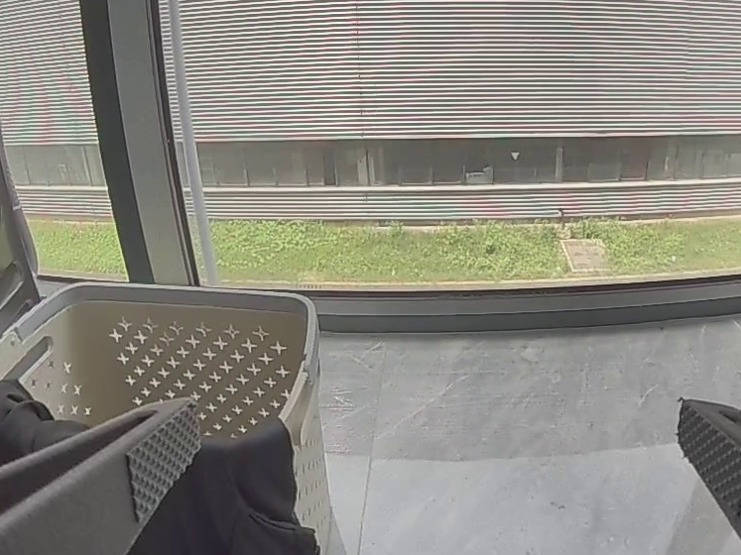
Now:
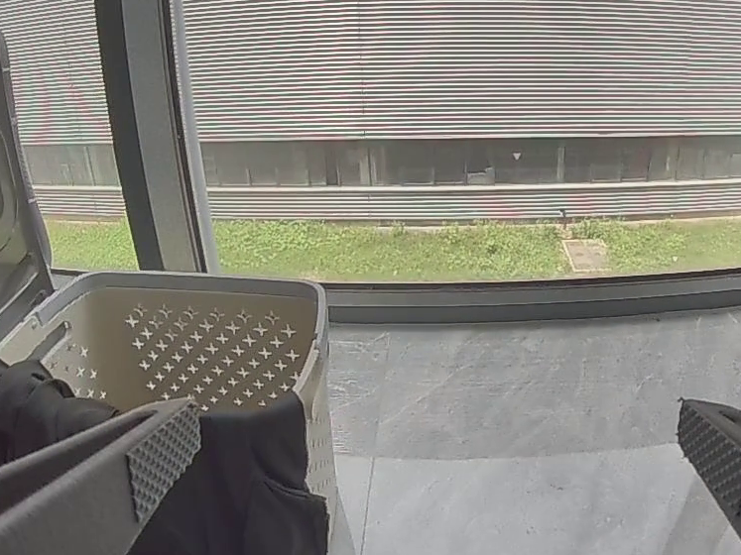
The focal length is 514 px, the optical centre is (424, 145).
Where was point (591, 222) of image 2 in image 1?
[590, 222]
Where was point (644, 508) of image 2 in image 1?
[648, 528]
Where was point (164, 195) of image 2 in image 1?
[152, 199]
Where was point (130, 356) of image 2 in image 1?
[115, 371]
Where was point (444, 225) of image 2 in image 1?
[442, 231]
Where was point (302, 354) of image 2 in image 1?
[291, 372]
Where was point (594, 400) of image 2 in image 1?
[596, 413]
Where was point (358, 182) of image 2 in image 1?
[356, 182]
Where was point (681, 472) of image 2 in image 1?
[683, 481]
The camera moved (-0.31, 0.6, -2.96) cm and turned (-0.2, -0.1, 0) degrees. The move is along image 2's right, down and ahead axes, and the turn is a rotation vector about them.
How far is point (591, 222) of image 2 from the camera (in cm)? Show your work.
Same point in image 1: (590, 222)
Lens distortion: small
Corrected for the turn = (590, 222) rotated by (0.2, 0.1, 0) degrees = (591, 220)
Parallax in y = 220 - 222 = -2 px, too small to triangulate
Depth: about 113.8 cm
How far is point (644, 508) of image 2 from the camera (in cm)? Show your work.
Same point in image 1: (648, 528)
Lens distortion: too large to triangulate
Depth: about 62.3 cm
